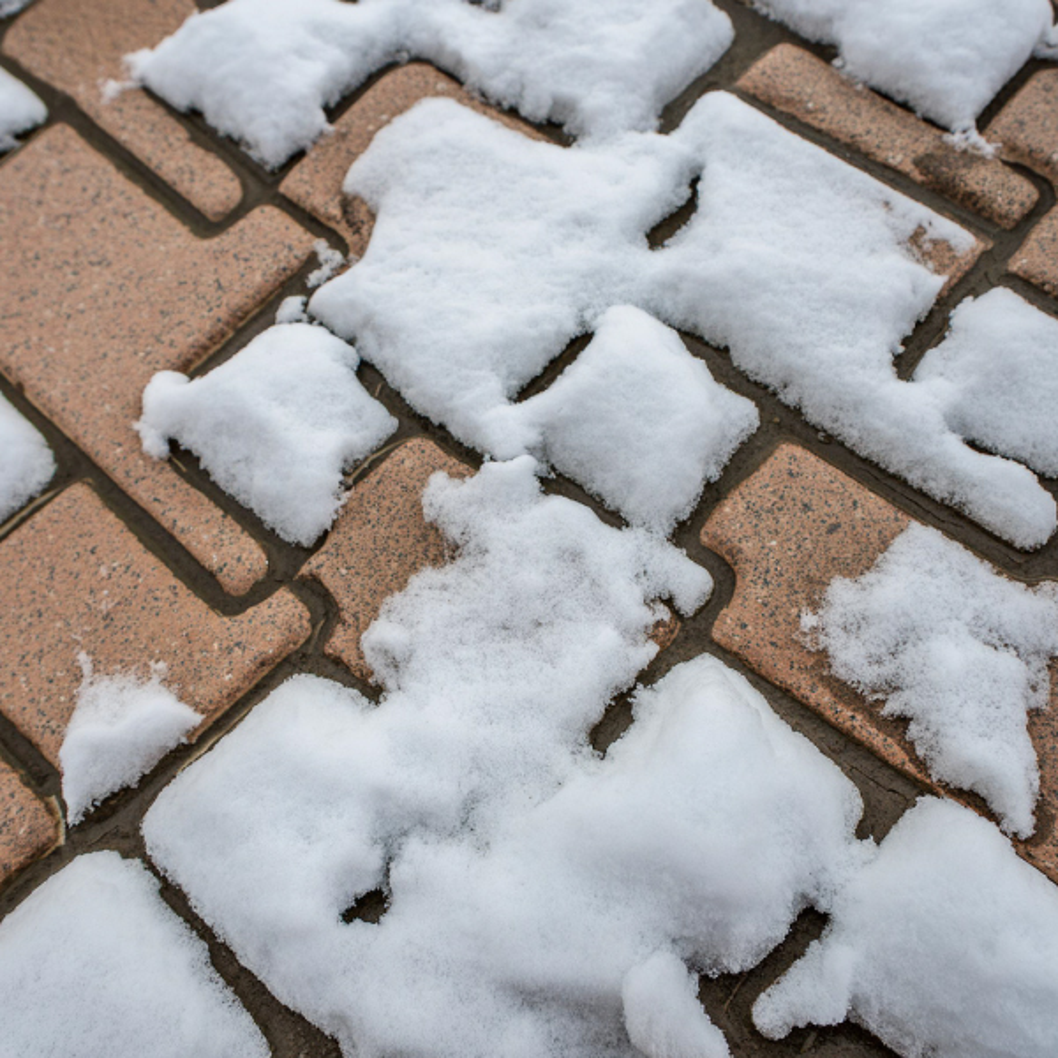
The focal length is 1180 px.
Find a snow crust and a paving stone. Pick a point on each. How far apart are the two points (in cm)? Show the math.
Snow crust: pixel (274, 425), depth ≈ 57.7 cm
Paving stone: pixel (886, 133), depth ≈ 62.5 cm
Difference across the image ≈ 35.2 cm
Depth difference = 62.5 - 57.7 = 4.8 cm
Straight-line distance = √(difference across the image² + depth difference²) = √(35.2² + 4.8²) = 35.5 cm
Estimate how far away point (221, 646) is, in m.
0.56
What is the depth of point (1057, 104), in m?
0.62
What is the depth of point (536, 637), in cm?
54.2
